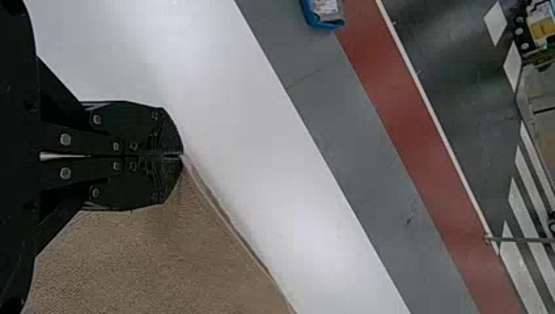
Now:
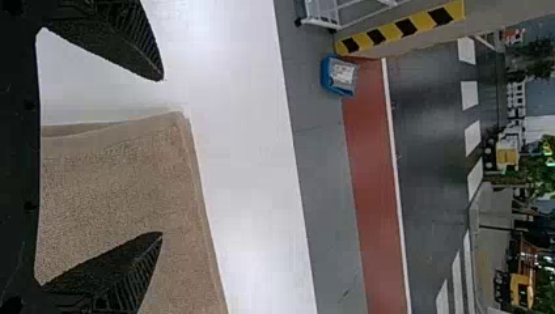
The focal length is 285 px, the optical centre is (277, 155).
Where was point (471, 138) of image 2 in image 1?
[495, 24]
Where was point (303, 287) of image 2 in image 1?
[330, 195]
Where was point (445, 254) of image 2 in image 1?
[504, 154]
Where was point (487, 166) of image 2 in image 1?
[523, 48]
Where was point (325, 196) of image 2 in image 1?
[353, 135]
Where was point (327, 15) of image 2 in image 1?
out of view
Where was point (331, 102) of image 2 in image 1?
[325, 39]
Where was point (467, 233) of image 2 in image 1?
[522, 125]
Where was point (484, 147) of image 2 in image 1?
[514, 28]
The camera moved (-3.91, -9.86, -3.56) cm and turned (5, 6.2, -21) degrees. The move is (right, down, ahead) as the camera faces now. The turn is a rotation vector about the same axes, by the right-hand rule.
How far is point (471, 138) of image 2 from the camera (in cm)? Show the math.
Match in image 1: (495, 24)
Lens distortion: small
With the camera's turn undone = (495, 24) rotated by (-5, -6.2, 21) degrees = (470, 133)
Disparity in y = 133 - 138 = -5 px, too small to triangulate
Estimated depth: about 623.2 cm
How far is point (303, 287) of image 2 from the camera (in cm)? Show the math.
Match in image 1: (330, 195)
Lens distortion: small
With the camera's turn undone = (330, 195) rotated by (-5, -6.2, 21) degrees = (278, 231)
Disparity in y = 231 - 287 = -56 px
Pixels from centre = 231 - 155 = 76 px
Depth = (focal length * move down - pixels from centre * move ahead) / disparity = (285 * (-9.86) - 76 * (-3.56)) / (-56) = (-2810.1 - (-270.56)) / (-56) = -2539.54 / (-56) = 45.3 cm
